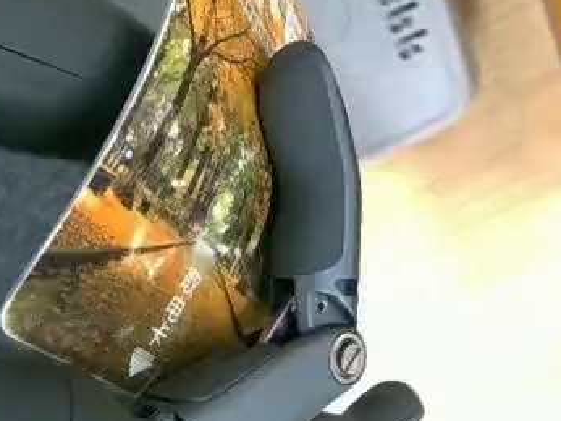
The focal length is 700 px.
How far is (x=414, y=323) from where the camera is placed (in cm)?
28.5

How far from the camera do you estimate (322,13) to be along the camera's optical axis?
17.2 cm

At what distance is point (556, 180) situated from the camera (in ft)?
0.83

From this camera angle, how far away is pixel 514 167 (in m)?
0.25

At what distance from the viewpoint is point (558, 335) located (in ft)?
1.00

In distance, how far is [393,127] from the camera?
0.642 feet

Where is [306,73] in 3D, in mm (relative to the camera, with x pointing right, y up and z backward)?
(5, 24, -122)

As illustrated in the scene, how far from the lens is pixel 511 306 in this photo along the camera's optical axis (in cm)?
29.0

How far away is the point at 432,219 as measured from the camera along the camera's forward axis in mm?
255

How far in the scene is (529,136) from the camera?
0.24m

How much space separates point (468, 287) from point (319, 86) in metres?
0.18

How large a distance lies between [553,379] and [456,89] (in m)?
0.19

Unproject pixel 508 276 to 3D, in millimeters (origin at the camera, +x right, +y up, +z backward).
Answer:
(91, -26, -279)

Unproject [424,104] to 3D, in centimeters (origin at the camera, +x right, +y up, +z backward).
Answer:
(3.9, 2.9, -19.3)
